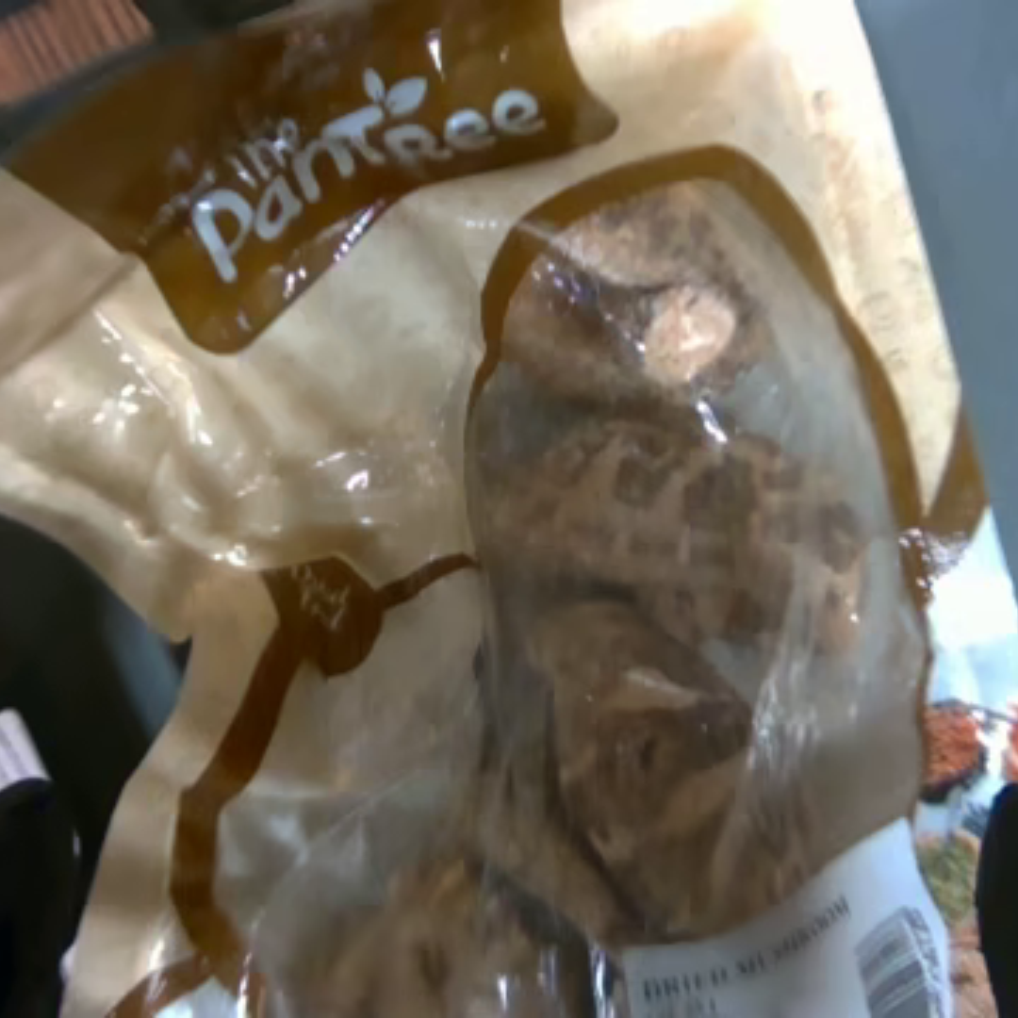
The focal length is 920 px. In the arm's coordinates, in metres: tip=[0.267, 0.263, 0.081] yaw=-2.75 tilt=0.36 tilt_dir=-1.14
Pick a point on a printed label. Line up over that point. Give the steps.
Printed label: pixel (838, 957)
Spot straight below the gripper: (507, 751)
Error right in the picture ≈ 0.042 m
Error up in the picture ≈ -0.024 m
Picture right, in the arm's axes = (cos(yaw), sin(yaw)) = (cos(-2.75), sin(-2.75)) = (-0.924, -0.382)
Picture up, in the arm's axes = (-sin(yaw), cos(yaw)) = (0.382, -0.924)
Move = error right × picture right + error up × picture up = 0.042 × (-0.924, -0.382) + (-0.024) × (0.382, -0.924) = (-0.048, 0.006) m
Target = tip + move = (0.267, 0.263) + (-0.048, 0.006) = (0.219, 0.269) m
Length of the move = √((-0.048)² + 0.006²) = 0.048 m
Lined up before moving (within 0.02 m)? 0.048 ≥ 0.02, so no
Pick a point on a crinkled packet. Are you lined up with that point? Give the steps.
Crinkled packet: pixel (417, 329)
Spot straight below the gripper: (507, 751)
Error right in the picture ≈ -0.013 m
Error up in the picture ≈ 0.055 m
Picture right, in the arm's axes = (cos(yaw), sin(yaw)) = (cos(-2.75), sin(-2.75)) = (-0.924, -0.382)
Picture up, in the arm's axes = (-sin(yaw), cos(yaw)) = (0.382, -0.924)
Move = error right × picture right + error up × picture up = -0.013 × (-0.924, -0.382) + 0.055 × (0.382, -0.924) = (0.033, -0.046) m
Target = tip + move = (0.267, 0.263) + (0.033, -0.046) = (0.300, 0.217) m
Length of the move = √(0.033² + (-0.046)²) = 0.057 m
Lined up (within 0.02 m)? 0.057 ≥ 0.02, so no
